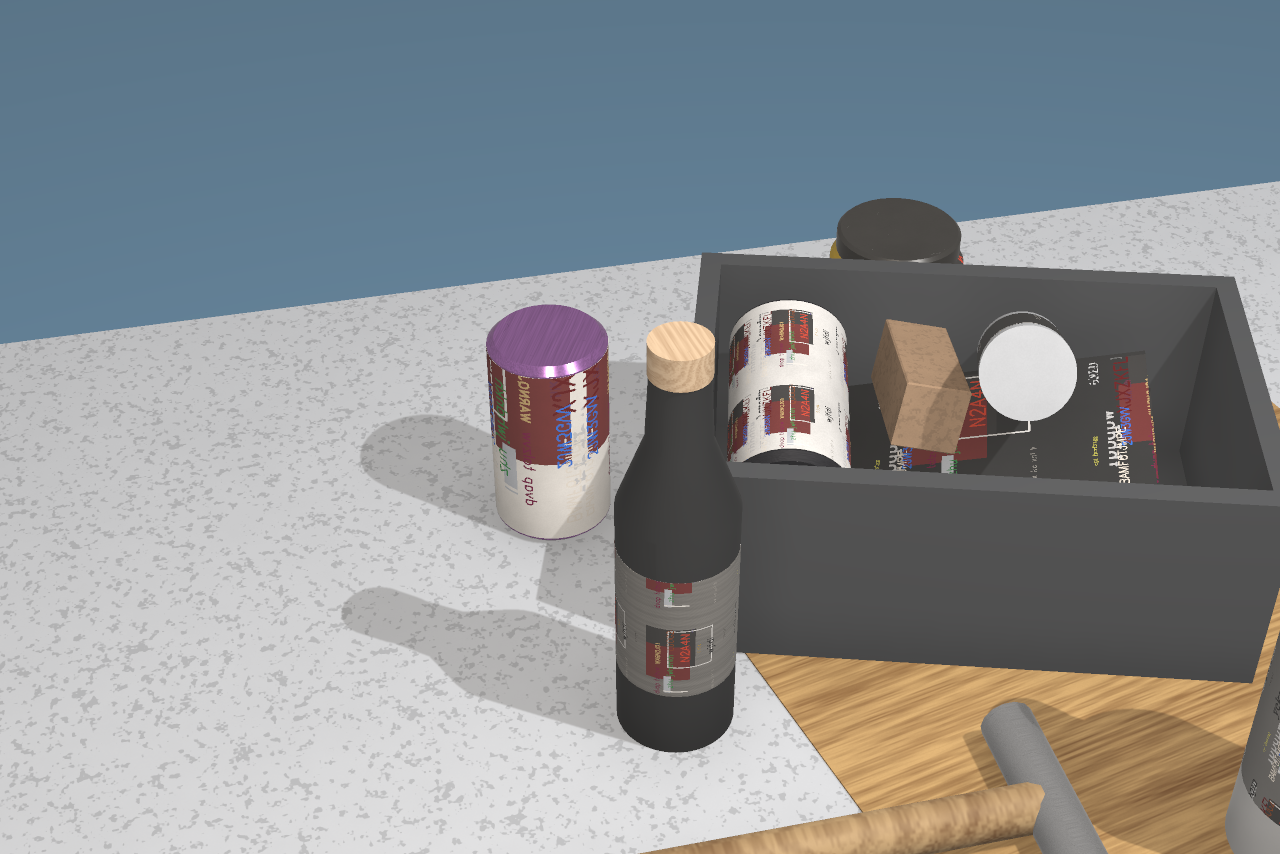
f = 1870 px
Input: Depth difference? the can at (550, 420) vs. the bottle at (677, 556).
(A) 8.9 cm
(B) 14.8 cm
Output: (B) 14.8 cm
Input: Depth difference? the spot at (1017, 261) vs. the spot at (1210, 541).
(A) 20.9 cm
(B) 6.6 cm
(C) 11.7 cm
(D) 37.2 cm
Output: (D) 37.2 cm
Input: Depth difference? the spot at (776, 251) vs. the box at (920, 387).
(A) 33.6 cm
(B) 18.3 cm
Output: (A) 33.6 cm
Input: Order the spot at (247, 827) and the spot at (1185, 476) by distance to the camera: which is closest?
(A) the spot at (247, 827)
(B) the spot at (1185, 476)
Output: (A) the spot at (247, 827)
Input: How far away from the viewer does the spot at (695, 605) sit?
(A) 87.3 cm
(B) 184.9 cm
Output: (A) 87.3 cm
